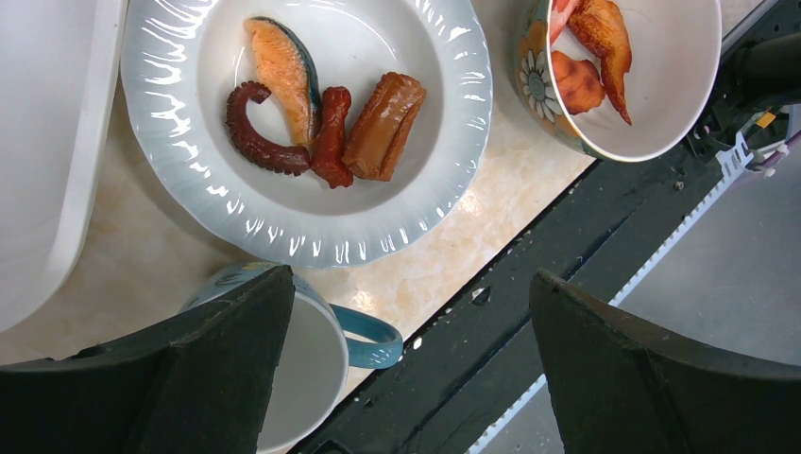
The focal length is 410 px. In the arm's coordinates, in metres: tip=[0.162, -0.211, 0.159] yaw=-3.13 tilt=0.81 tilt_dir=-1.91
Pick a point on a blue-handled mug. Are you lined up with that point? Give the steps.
Blue-handled mug: at (318, 354)
Where the gripper would land if it went straight down: (346, 237)
Offset right in the image ≈ -0.026 m
Offset up in the image ≈ -0.049 m
Image right, in the arm's axes = (cos(yaw), sin(yaw)) = (cos(-3.13), sin(-3.13)) = (-1.000, -0.012)
Image up, in the arm's axes = (-sin(yaw), cos(yaw)) = (0.012, -1.000)
Move = offset right × image right + offset up × image up = -0.026 × (-1.000, -0.012) + (-0.049) × (0.012, -1.000) = (0.025, 0.049) m
New position = tip + move = (0.162, -0.211) + (0.025, 0.049) = (0.187, -0.162) m
Distance to move = √(0.025² + 0.049²) = 0.055 m
Lined up (within 0.02 m)? 0.055 ≥ 0.02, so no
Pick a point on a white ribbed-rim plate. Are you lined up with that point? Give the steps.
White ribbed-rim plate: at (304, 224)
Where the gripper would land if it went straight down: (346, 237)
Offset right in the image ≈ -0.025 m
Offset up in the image ≈ 0.008 m
Image right, in the arm's axes = (cos(yaw), sin(yaw)) = (cos(-3.13), sin(-3.13)) = (-1.000, -0.012)
Image up, in the arm's axes = (-sin(yaw), cos(yaw)) = (0.012, -1.000)
Move = offset right × image right + offset up × image up = -0.025 × (-1.000, -0.012) + 0.008 × (0.012, -1.000) = (0.025, -0.008) m
New position = tip + move = (0.162, -0.211) + (0.025, -0.008) = (0.187, -0.219) m
Distance to move = √(0.025² + (-0.008)²) = 0.026 m
Lined up (within 0.02 m)? 0.026 ≥ 0.02, so no
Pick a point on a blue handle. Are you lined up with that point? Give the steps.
Blue handle: at (376, 355)
Where the gripper would land if it went straight down: (346, 237)
Offset right in the image ≈ 0.005 m
Offset up in the image ≈ -0.057 m
Image right, in the arm's axes = (cos(yaw), sin(yaw)) = (cos(-3.13), sin(-3.13)) = (-1.000, -0.012)
Image up, in the arm's axes = (-sin(yaw), cos(yaw)) = (0.012, -1.000)
Move = offset right × image right + offset up × image up = 0.005 × (-1.000, -0.012) + (-0.057) × (0.012, -1.000) = (-0.006, 0.057) m
New position = tip + move = (0.162, -0.211) + (-0.006, 0.057) = (0.156, -0.154) m
Distance to move = √((-0.006)² + 0.057²) = 0.057 m
Lined up (within 0.02 m)? 0.057 ≥ 0.02, so no
